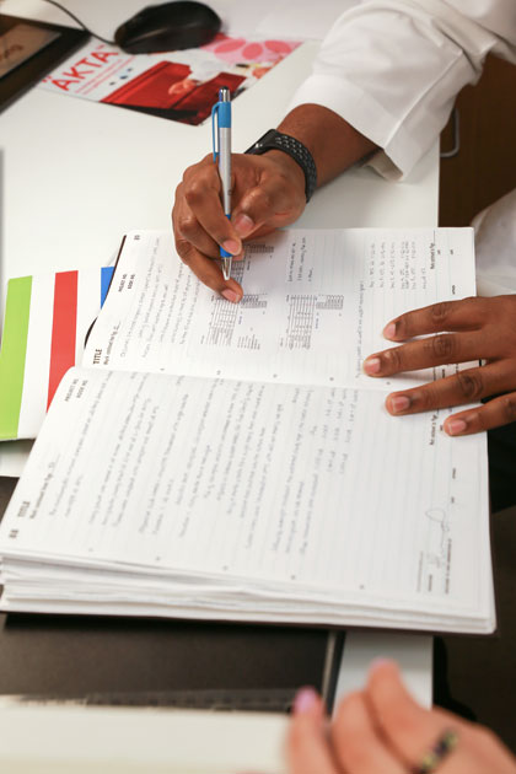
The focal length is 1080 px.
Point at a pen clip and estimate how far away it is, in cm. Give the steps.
Location: (213, 130)
Edge pixels: (215, 102), (215, 162)
Apparent span = 162 - 102 = 60 px
Actual span ≈ 4.6 cm
Depth = focal length * actual span / apparent span = 1080 * 4.6 / 60 = 82.8 cm
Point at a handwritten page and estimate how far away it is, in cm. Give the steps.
Location: (279, 306)
Edge pixels: (91, 336), (471, 280)
Apparent span = sqrt((471 - 91)^2 + (336 - 280)^2) = 384 px
Actual span ≈ 26.5 cm
Depth = focal length * actual span / apparent span = 1080 * 26.5 / 384 = 74.5 cm
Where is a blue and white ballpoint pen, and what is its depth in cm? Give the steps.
Location: (224, 157)
Edge pixels: (221, 89), (226, 278)
Apparent span = sqrt((226 - 221)^2 + (278 - 89)^2) = 189 px
Actual span ≈ 12.9 cm
Depth = focal length * actual span / apparent span = 1080 * 12.9 / 189 = 73.7 cm
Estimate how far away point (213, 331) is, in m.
0.73
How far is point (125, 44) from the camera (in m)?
1.01
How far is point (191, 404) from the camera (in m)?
0.68
